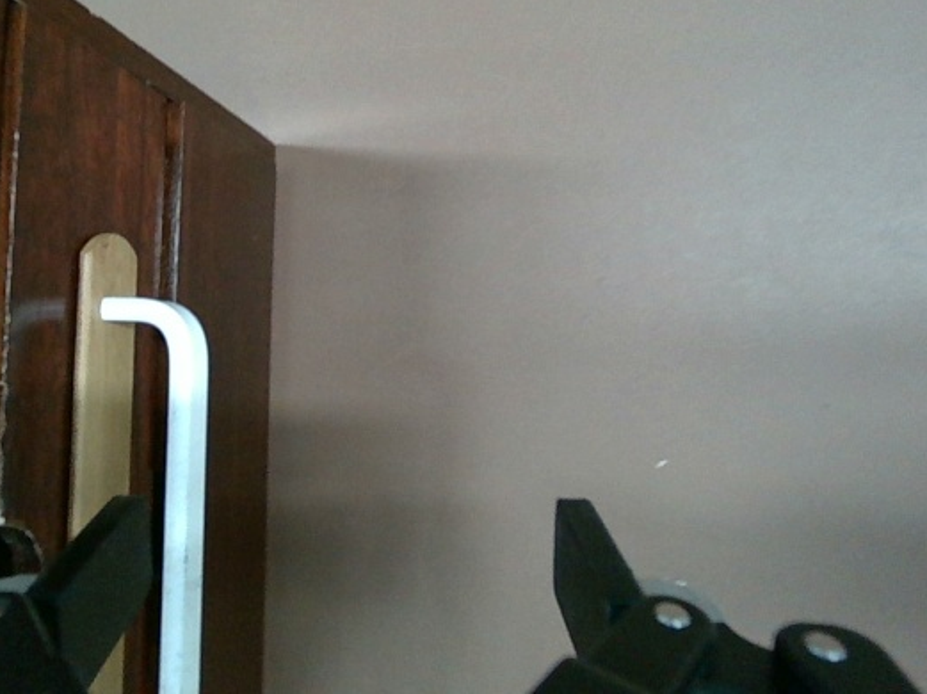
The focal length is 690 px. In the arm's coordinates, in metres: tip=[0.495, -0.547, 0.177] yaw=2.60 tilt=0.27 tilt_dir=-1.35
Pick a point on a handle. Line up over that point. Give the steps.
Handle: at (185, 472)
Going straight down, the gripper lands at: (446, 437)
Gap right in the picture ≈ -0.060 m
Gap up in the picture ≈ 0.008 m, ignoring height (the point only appears below the landing spot because of the viewpoint)
Picture right, in the arm's axes = (cos(yaw), sin(yaw)) = (cos(2.60), sin(2.60)) = (-0.857, 0.516)
Picture up, in the arm's axes = (-sin(yaw), cos(yaw)) = (-0.516, -0.857)
Move = gap right · picture right + gap up · picture up = -0.060 · (-0.857, 0.516) + 0.008 · (-0.516, -0.857) = (0.047, -0.038) m
Goal = tip + move = (0.495, -0.547) + (0.047, -0.038) = (0.542, -0.585) m
Distance to move = √(0.047² + (-0.038)²) = 0.060 m
Lined up already (within 0.02 m)? 0.060 ≥ 0.02, so no
